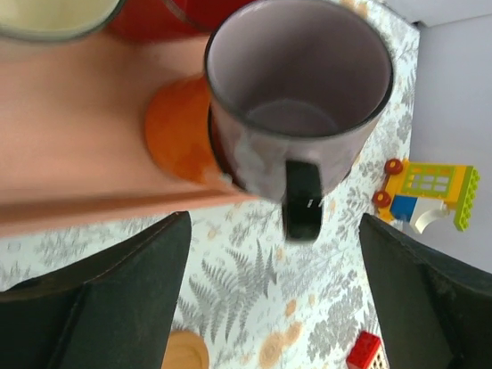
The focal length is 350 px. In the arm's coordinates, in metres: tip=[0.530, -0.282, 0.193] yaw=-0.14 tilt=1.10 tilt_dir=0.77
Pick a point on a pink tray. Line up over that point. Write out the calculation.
Pink tray: pixel (76, 164)
Going straight down, the gripper lands at: (112, 190)
Offset right in the image ~ -0.023 m
Offset up in the image ~ 0.019 m
Image right, in the arm's axes = (cos(yaw), sin(yaw)) = (cos(-0.14), sin(-0.14)) = (0.990, -0.140)
Image up, in the arm's axes = (-sin(yaw), cos(yaw)) = (0.140, 0.990)
Move = offset right * image right + offset up * image up = -0.023 * (0.990, -0.140) + 0.019 * (0.140, 0.990) = (-0.020, 0.022) m
New position = tip + move = (0.530, -0.282) + (-0.020, 0.022) = (0.510, -0.260) m
Length of the move = sqrt((-0.020)**2 + 0.022**2) = 0.030 m
Lined up already (within 0.02 m)? 0.030 >= 0.02, so no
